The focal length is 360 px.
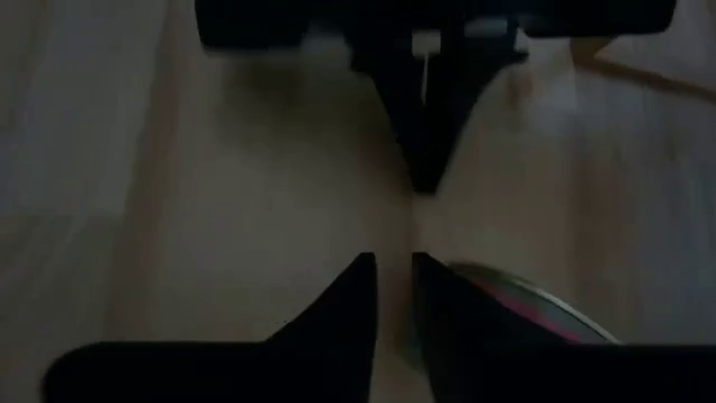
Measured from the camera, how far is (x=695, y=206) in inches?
10.93

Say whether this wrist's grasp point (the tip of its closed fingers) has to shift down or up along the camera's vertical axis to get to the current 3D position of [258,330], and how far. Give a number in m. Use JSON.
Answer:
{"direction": "down", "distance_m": 0.039}

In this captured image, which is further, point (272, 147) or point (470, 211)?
point (470, 211)

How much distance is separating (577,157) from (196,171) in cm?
24.3

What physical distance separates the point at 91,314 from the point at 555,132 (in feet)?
0.93

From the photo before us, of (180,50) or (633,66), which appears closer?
(180,50)

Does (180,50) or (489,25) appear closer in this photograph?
(489,25)

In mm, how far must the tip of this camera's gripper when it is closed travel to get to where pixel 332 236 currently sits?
79

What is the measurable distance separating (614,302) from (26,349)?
1.003 feet

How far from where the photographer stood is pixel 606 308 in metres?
0.23

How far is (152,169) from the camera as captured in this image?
0.544 feet

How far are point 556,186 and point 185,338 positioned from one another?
0.761 ft

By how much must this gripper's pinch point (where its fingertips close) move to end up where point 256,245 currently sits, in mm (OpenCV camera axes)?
(-60, 1, 63)

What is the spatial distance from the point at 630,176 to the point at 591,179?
0.04 m

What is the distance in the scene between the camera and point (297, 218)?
0.18m

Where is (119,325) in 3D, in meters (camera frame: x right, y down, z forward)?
(-0.100, 0.050, 0.148)

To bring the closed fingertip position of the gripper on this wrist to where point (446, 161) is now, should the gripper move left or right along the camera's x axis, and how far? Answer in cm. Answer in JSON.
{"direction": "right", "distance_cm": 3.2}

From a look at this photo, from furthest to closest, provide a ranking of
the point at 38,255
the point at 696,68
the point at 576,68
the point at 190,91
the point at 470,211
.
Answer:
the point at 696,68
the point at 576,68
the point at 470,211
the point at 190,91
the point at 38,255

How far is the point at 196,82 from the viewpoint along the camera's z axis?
0.18 meters

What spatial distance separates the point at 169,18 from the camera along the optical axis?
185mm

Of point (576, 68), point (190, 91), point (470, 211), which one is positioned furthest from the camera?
point (576, 68)

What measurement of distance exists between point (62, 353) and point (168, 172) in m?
0.08

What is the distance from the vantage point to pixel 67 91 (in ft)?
0.53

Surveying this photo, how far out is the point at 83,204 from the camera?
15.4 cm

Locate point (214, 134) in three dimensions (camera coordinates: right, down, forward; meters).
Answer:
(-0.072, -0.034, 0.178)

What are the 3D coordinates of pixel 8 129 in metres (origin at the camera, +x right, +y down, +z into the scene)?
(-0.149, -0.032, 0.152)

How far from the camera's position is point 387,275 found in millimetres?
188
